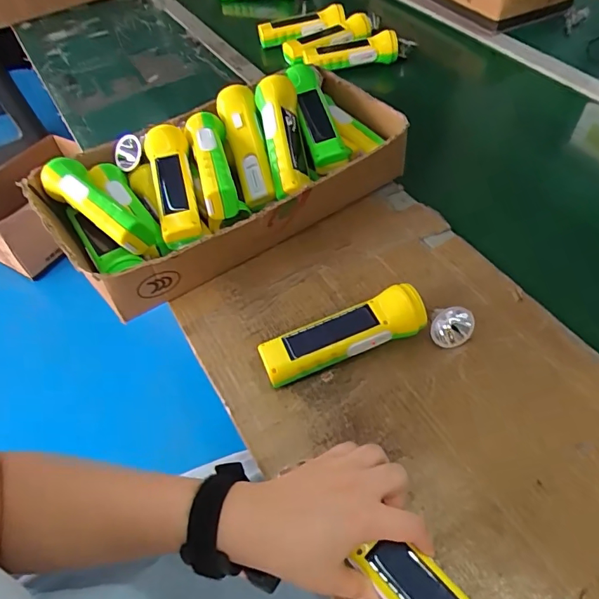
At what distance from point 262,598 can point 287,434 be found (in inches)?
5.85

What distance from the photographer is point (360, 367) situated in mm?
463

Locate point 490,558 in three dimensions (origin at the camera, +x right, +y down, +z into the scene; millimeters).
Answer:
(147, 199, 358)

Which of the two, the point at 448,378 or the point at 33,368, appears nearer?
the point at 448,378

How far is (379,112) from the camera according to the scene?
62.4cm

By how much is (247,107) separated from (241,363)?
32.3cm

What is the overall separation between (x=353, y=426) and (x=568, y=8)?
95.3 cm

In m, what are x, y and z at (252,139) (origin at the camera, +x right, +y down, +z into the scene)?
(-0.058, -0.195, 0.570)

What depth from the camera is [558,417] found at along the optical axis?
0.428 metres

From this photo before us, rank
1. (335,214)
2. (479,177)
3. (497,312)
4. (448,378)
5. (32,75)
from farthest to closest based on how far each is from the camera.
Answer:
(32,75)
(479,177)
(335,214)
(497,312)
(448,378)

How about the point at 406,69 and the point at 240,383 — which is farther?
the point at 406,69

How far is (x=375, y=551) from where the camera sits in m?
0.332

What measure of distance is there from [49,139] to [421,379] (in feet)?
5.006

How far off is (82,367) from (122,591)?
126.1 centimetres

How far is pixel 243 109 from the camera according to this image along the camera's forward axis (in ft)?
1.913

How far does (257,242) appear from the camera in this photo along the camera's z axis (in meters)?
0.533

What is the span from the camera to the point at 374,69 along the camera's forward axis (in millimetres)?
847

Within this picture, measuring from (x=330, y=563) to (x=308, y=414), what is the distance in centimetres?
14.7

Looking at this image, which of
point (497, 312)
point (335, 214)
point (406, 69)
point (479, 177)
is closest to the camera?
point (497, 312)

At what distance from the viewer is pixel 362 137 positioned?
24.89 inches

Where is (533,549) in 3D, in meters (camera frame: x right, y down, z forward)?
(0.182, 0.194, 0.362)

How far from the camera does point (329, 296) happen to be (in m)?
0.525

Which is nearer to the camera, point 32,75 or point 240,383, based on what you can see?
point 240,383
